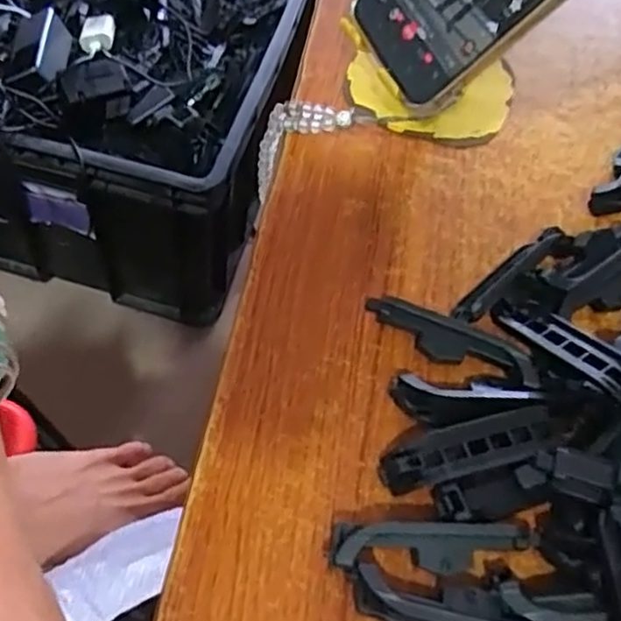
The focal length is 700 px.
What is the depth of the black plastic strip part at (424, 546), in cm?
25.3
